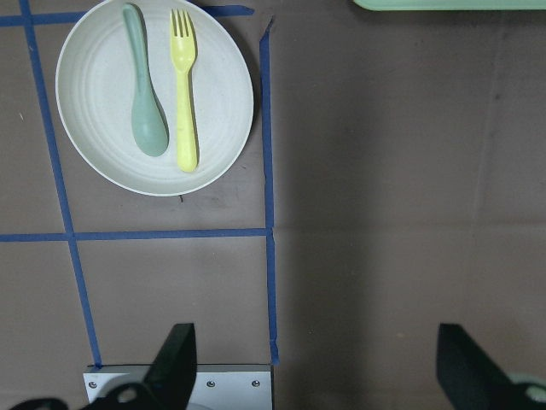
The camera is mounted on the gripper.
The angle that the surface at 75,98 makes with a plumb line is 67 deg.
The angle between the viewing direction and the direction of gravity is 18 deg.
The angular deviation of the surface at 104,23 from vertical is 50 deg.
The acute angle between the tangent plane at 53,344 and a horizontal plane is 0 deg.
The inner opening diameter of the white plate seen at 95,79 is 19.9 cm.
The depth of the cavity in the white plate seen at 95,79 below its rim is 2.2 cm.
